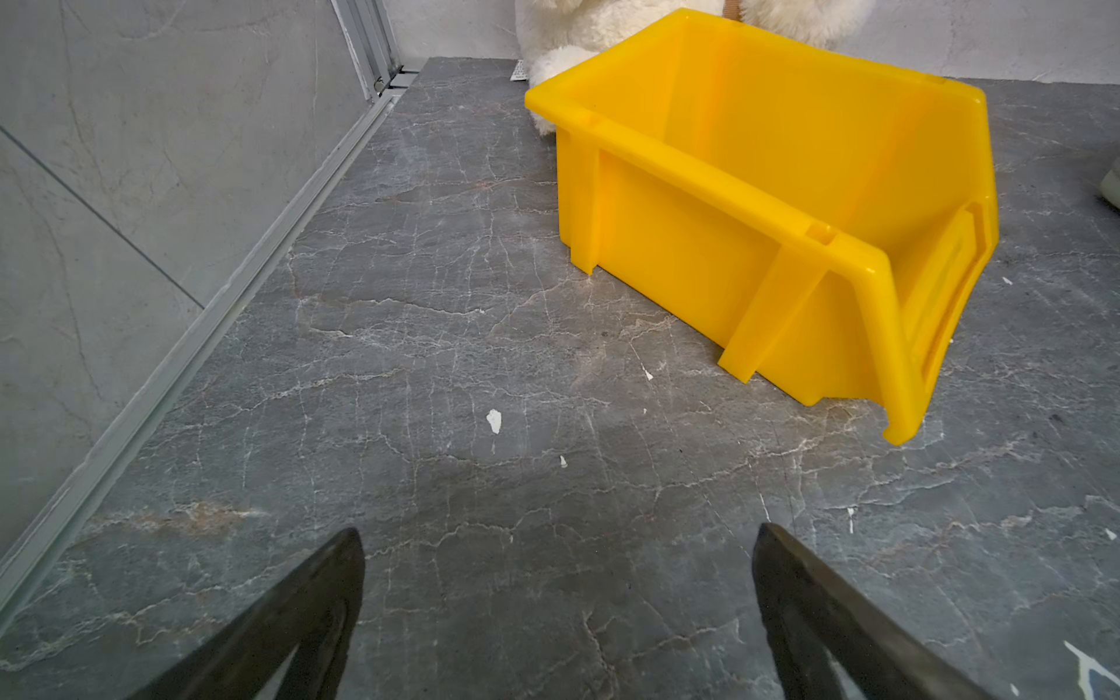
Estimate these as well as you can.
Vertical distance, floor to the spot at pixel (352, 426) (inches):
0.0
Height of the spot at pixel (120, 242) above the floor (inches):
1.0
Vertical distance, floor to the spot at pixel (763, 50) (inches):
3.0
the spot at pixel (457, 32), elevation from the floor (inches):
0.8
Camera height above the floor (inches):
6.1
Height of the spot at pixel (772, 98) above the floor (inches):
2.4
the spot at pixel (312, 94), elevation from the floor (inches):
0.8
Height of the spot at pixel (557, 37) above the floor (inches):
2.6
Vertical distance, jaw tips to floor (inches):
1.9
